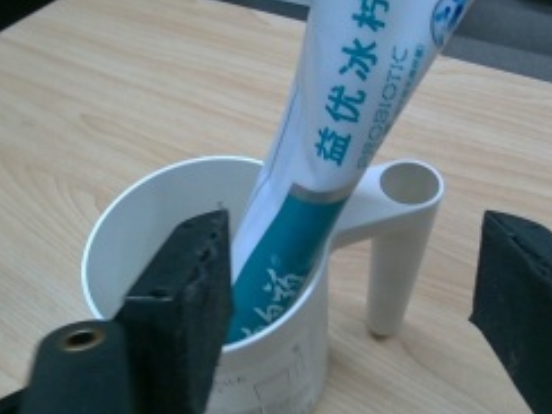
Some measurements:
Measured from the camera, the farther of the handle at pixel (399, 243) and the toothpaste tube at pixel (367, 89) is the handle.
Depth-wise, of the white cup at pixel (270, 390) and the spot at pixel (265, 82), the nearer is the white cup at pixel (270, 390).
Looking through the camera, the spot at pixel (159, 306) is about 6.9 cm away.
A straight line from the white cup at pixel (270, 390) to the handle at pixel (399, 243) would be 6.4 cm long.
